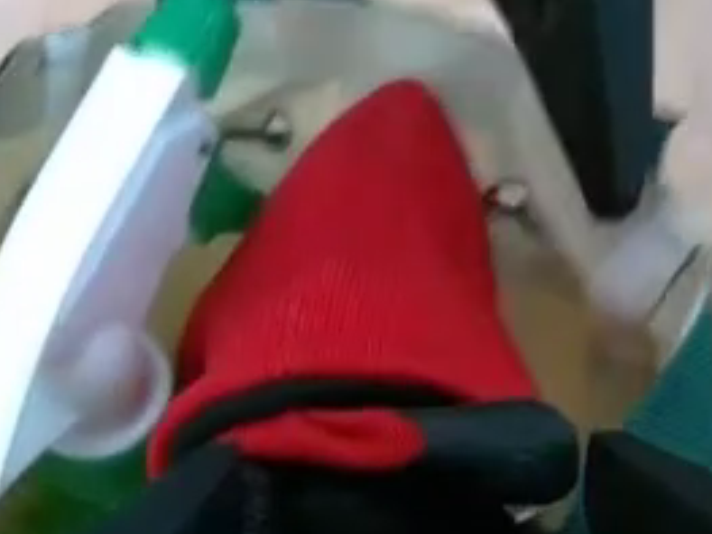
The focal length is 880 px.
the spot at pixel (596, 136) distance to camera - 15.0 cm.
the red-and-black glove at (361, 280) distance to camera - 12.3 cm.
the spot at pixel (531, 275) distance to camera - 17.6 cm.
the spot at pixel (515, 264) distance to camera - 17.8 cm.
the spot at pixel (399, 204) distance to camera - 13.9 cm.
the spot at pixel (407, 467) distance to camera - 10.3 cm.
